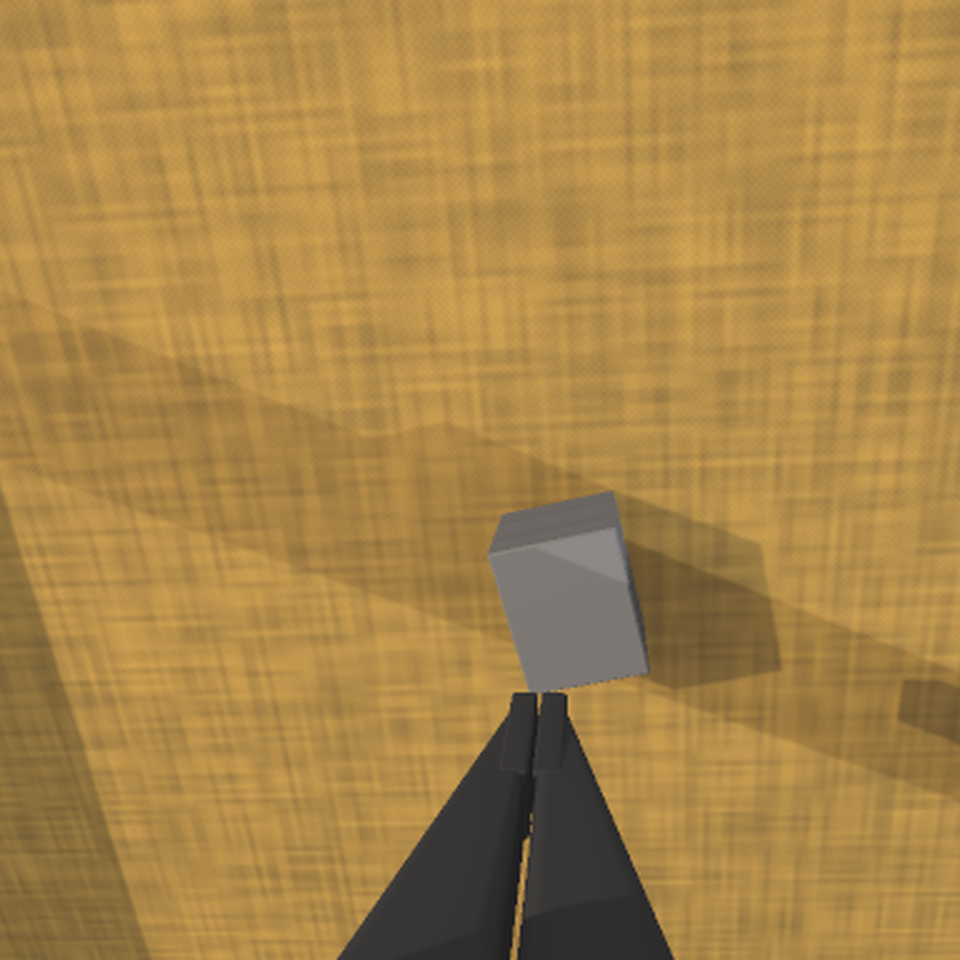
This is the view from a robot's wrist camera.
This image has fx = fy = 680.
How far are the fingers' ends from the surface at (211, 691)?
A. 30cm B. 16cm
B
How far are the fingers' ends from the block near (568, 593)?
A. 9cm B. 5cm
B
